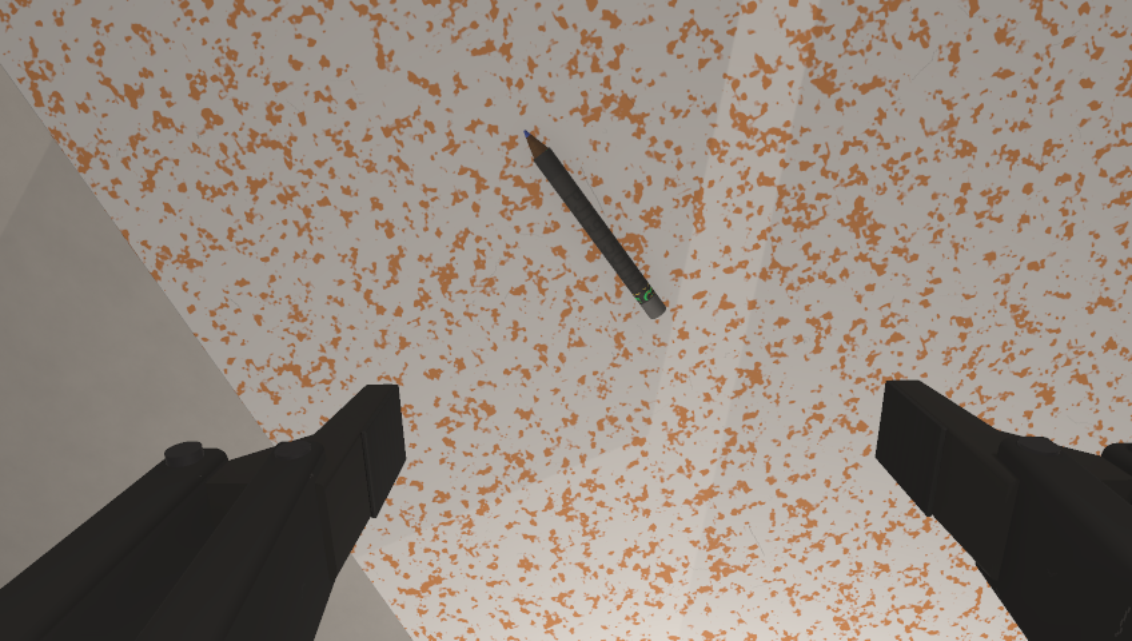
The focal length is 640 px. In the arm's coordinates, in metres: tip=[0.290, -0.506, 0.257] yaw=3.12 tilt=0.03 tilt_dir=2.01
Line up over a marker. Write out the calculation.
Marker: at (596, 227)
Going straight down, the gripper lands at: (592, 199)
Offset right in the picture ~ 0.001 m
Offset up in the picture ~ -0.015 m
Picture right, in the arm's axes = (cos(yaw), sin(yaw)) = (cos(3.12), sin(3.12)) = (-1.000, 0.022)
Picture up, in the arm's axes = (-sin(yaw), cos(yaw)) = (-0.022, -1.000)
Move = offset right * picture right + offset up * picture up = 0.001 * (-1.000, 0.022) + (-0.015) * (-0.022, -1.000) = (-0.001, 0.015) m
Target = tip + move = (0.290, -0.506) + (-0.001, 0.015) = (0.289, -0.491) m
Distance to move = sqrt((-0.001)**2 + 0.015**2) = 0.015 m
Lined up before moving (within 0.02 m)? 0.015 < 0.02, so yes
